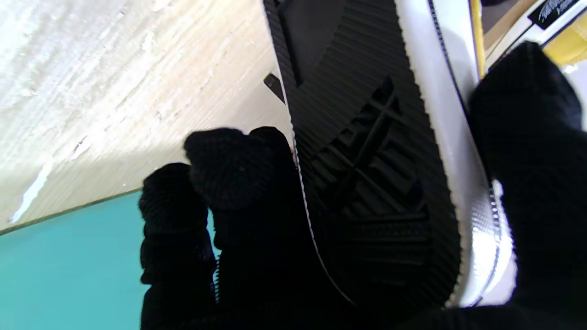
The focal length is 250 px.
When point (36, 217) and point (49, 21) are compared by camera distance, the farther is point (36, 217).
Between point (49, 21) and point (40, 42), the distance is 1.4 centimeters.
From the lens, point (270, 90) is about 34.0 centimeters away.
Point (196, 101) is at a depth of 25.8 centimeters.
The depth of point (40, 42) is 13.9 centimeters.
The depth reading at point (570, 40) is 20.0 centimeters.
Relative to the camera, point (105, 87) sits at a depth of 18.4 centimeters.
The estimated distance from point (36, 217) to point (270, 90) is 27.4 centimeters.
